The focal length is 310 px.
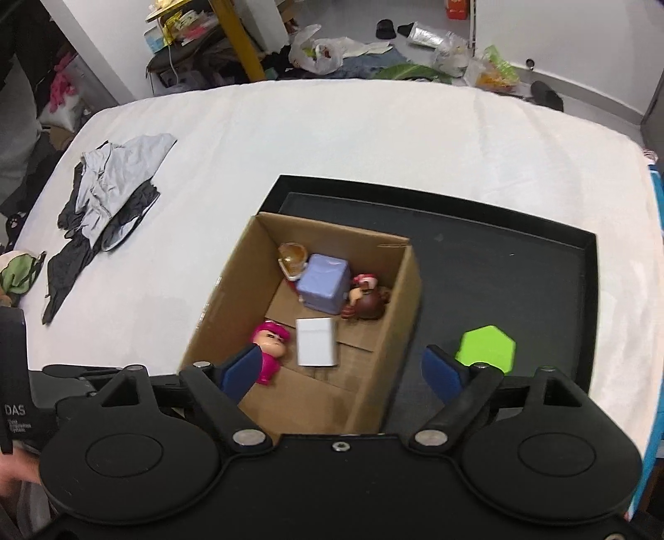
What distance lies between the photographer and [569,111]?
94.7 centimetres

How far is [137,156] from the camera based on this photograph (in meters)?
0.574

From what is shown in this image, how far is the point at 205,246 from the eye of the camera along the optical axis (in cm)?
42.8

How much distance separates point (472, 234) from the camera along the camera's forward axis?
0.340 m

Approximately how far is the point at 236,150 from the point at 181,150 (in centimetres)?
17.4

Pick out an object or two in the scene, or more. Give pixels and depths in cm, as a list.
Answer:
- tray (519, 274): 30.7 cm
- white cloth-covered table (332, 133): 46.7 cm
- green hexagonal block (486, 349): 23.9 cm
- box (233, 299): 28.2 cm

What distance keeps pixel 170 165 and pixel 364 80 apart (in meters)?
0.437

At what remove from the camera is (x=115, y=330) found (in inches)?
16.11

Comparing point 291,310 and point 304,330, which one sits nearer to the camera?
point 304,330

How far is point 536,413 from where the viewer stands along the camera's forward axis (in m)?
0.058

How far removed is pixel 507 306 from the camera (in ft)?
0.977

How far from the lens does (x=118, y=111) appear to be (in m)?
0.823

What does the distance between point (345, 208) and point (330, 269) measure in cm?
12.6

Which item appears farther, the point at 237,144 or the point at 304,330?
the point at 237,144

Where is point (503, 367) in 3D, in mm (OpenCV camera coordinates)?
(135, 79, 226)

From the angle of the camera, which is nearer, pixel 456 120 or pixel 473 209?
pixel 473 209

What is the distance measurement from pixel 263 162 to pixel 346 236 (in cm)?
29.2

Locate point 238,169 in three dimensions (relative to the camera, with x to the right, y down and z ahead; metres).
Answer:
(-0.177, -0.178, 0.487)
